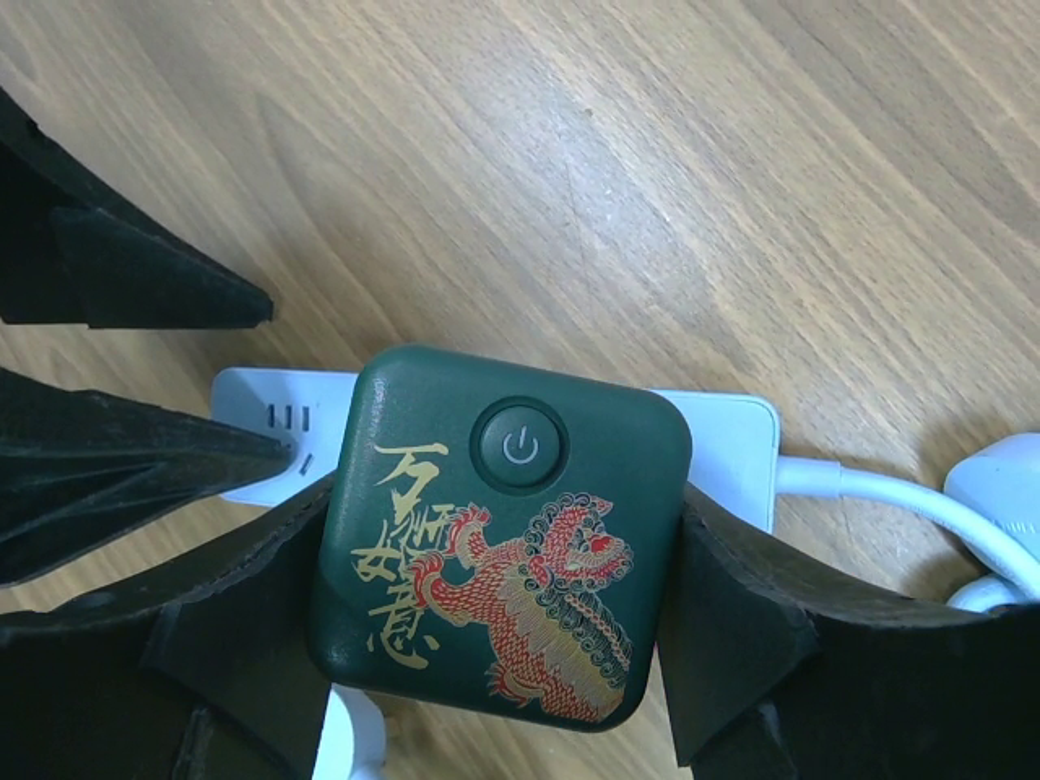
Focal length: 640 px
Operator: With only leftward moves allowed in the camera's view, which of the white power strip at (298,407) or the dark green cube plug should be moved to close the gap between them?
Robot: the dark green cube plug
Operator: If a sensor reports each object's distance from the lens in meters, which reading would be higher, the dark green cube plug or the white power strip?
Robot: the white power strip
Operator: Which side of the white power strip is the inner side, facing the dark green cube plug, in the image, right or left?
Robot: right
